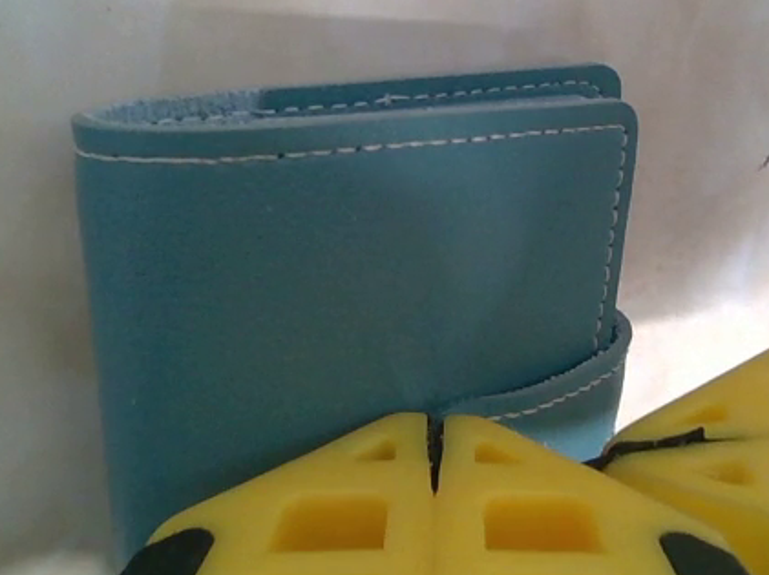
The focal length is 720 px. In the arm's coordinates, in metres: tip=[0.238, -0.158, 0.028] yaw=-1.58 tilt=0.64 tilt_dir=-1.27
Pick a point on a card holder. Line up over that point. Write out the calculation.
Card holder: at (351, 298)
Spot straight below the gripper: (368, 395)
Error right in the image ≈ -0.010 m
Error up in the image ≈ 0.024 m
Image right, in the arm's axes = (cos(yaw), sin(yaw)) = (cos(-1.58), sin(-1.58)) = (-0.009, -1.000)
Image up, in the arm's axes = (-sin(yaw), cos(yaw)) = (1.000, -0.009)
Move = error right · image right + error up · image up = -0.010 · (-0.009, -1.000) + 0.024 · (1.000, -0.009) = (0.024, 0.010) m
Goal = tip + move = (0.238, -0.158) + (0.024, 0.010) = (0.262, -0.148) m
Distance to move = √(0.024² + 0.010²) = 0.026 m
Lined up before moving (within 0.02 m)? 0.026 ≥ 0.02, so no
